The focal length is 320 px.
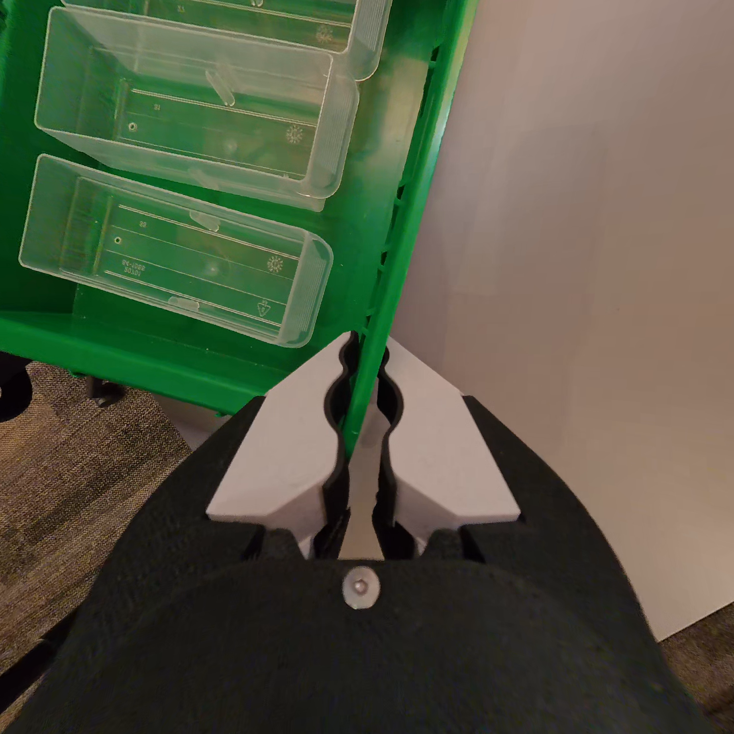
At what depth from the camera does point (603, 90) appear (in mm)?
173

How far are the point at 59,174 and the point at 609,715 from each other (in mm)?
265

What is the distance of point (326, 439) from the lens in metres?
0.080

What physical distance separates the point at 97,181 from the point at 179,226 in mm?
43

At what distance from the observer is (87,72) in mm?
166

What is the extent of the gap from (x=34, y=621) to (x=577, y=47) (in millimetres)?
1733

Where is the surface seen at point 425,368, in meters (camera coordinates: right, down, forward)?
(0.020, 0.001, 0.107)

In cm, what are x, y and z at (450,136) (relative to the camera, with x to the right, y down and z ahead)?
(4.7, -13.0, 18.1)

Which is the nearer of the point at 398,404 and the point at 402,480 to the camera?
the point at 402,480

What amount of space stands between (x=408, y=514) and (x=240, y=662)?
0.040 meters

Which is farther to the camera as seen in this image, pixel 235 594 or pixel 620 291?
pixel 620 291

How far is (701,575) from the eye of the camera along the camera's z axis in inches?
7.32

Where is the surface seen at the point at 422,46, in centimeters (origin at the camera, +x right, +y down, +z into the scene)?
(2.9, -16.8, 16.9)

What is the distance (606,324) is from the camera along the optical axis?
182mm

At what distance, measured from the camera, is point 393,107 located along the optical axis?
173 mm

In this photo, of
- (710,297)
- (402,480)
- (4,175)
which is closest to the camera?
(402,480)

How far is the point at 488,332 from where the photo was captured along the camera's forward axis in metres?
0.187

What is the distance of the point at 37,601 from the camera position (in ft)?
3.291

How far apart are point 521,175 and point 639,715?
0.695 feet

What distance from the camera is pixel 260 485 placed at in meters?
0.069

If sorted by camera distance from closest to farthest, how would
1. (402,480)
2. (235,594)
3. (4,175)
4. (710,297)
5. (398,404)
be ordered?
(235,594) < (402,480) < (398,404) < (4,175) < (710,297)

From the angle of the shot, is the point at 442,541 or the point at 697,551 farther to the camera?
the point at 697,551
